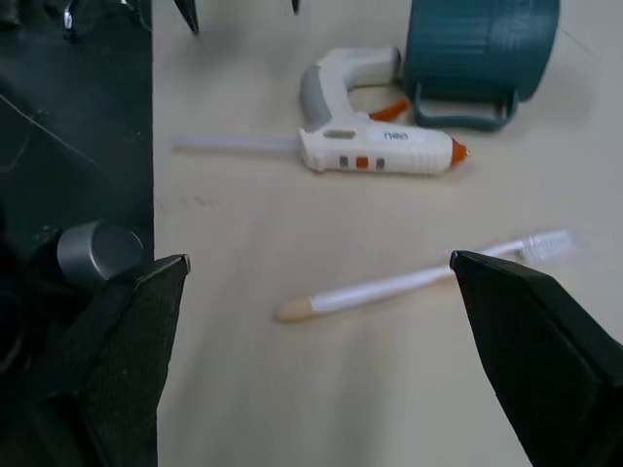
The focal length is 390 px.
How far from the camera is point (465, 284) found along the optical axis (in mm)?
97

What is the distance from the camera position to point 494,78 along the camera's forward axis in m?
0.255

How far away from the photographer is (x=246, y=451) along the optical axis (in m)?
0.175

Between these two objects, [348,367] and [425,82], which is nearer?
[348,367]

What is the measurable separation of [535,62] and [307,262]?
195 mm

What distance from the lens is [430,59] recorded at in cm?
25.7

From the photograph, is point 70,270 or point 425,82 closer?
point 425,82

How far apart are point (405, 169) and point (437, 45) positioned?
87 mm

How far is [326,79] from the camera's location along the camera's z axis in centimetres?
28.8

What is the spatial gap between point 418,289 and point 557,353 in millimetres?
151

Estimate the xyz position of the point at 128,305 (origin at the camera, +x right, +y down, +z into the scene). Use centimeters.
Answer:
(-3.2, 1.3, 6.9)

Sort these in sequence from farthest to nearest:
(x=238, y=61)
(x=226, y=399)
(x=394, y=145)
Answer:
(x=238, y=61), (x=394, y=145), (x=226, y=399)

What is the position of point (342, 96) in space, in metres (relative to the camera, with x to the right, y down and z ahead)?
(0.026, -0.101, 0.283)

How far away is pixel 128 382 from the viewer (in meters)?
0.066

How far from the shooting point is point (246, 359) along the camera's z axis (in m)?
0.199

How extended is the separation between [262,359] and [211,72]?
25.5cm

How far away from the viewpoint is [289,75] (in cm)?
31.9

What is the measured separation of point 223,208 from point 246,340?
9.1 cm

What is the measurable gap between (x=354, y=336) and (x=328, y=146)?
0.123 metres

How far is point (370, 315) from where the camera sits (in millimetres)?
207

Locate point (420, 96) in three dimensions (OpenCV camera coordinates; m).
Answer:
(0.081, -0.097, 0.272)

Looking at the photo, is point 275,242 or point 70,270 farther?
point 70,270

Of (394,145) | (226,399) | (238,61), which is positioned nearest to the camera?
(226,399)
